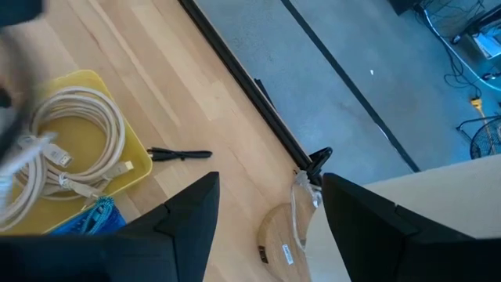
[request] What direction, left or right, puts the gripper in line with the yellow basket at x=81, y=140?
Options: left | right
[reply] left
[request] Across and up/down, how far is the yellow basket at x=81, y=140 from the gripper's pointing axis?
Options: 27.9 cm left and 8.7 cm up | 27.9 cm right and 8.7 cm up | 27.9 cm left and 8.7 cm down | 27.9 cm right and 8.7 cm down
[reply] 27.9 cm left and 8.7 cm down
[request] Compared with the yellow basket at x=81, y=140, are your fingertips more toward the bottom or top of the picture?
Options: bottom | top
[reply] bottom
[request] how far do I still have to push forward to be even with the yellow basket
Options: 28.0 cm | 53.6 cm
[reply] 28.0 cm
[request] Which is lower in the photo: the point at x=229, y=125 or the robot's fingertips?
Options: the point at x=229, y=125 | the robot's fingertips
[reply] the robot's fingertips
